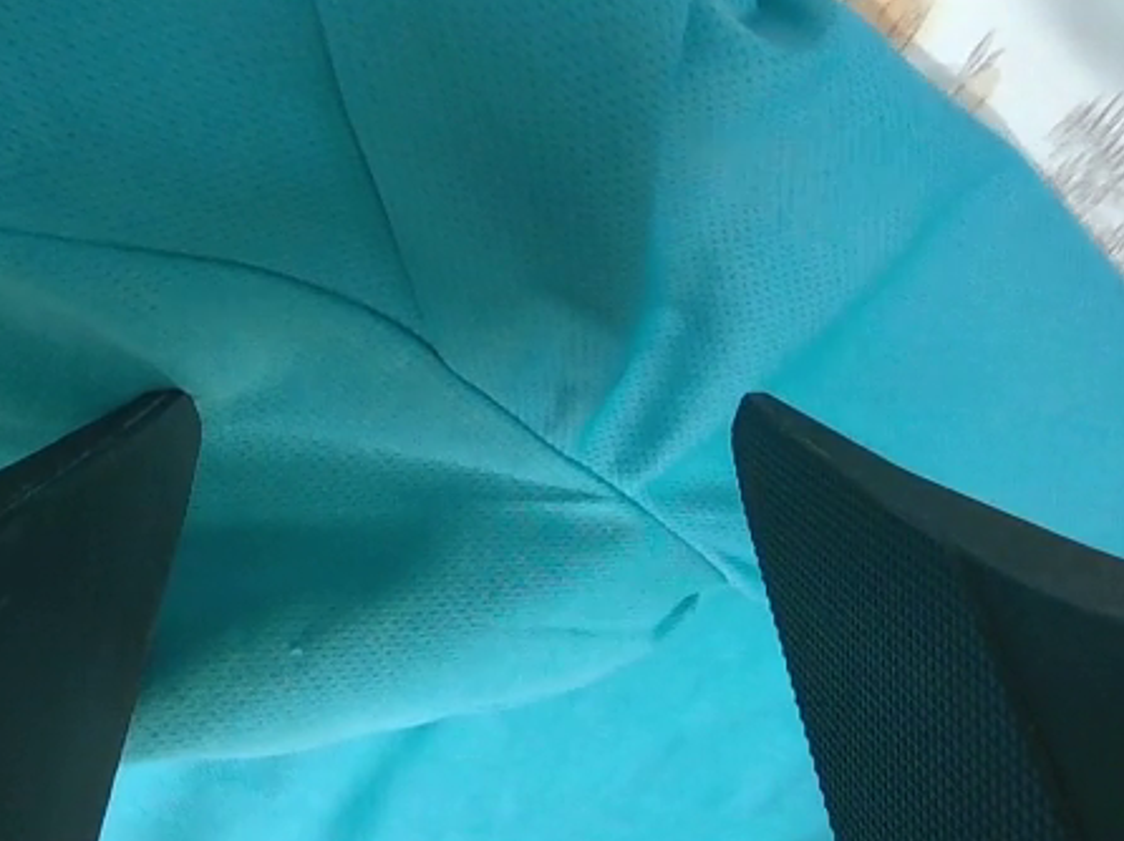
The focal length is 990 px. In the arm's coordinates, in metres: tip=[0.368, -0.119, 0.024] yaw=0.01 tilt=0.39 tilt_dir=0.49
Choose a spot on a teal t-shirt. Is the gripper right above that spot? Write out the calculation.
Teal t-shirt: pixel (286, 51)
Spot straight below the gripper: (448, 399)
Error right in the image: about -0.017 m
Error up in the image: about 0.056 m
Image right, in the arm's axes = (cos(yaw), sin(yaw)) = (cos(0.01), sin(0.01)) = (1.000, 0.010)
Image up, in the arm's axes = (-sin(yaw), cos(yaw)) = (-0.010, 1.000)
Move = error right * image right + error up * image up = -0.017 * (1.000, 0.010) + 0.056 * (-0.010, 1.000) = (-0.018, 0.056) m
Target = tip + move = (0.368, -0.119) + (-0.018, 0.056) = (0.350, -0.063) m
Distance to move = sqrt((-0.018)^2 + 0.056^2) = 0.059 m
Lined up (within 0.02 m)? 0.059 >= 0.02, so no
